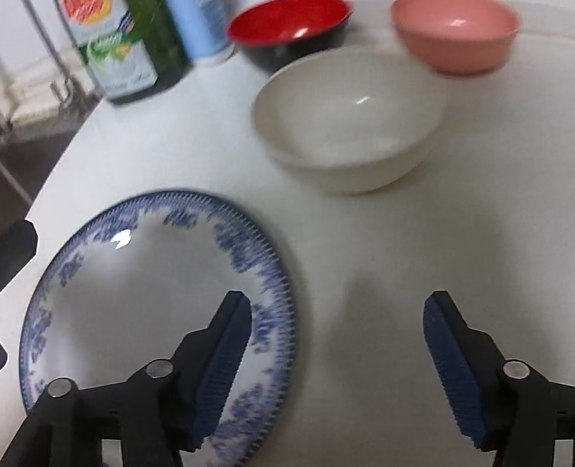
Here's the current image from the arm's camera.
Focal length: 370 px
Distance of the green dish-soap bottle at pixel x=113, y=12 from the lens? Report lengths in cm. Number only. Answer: 29.3
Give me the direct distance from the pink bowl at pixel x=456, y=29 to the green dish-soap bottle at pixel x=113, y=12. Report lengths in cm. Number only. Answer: 36.3
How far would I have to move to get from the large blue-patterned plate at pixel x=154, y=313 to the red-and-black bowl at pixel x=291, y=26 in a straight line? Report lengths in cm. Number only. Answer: 30.7
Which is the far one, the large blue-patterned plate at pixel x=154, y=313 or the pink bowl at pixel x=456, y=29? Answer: pink bowl
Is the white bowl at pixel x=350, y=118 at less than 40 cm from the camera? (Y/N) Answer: Y.
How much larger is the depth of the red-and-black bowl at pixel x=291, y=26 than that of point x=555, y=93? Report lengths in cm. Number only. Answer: 8.8
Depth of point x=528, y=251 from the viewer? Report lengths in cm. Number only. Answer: 18.6
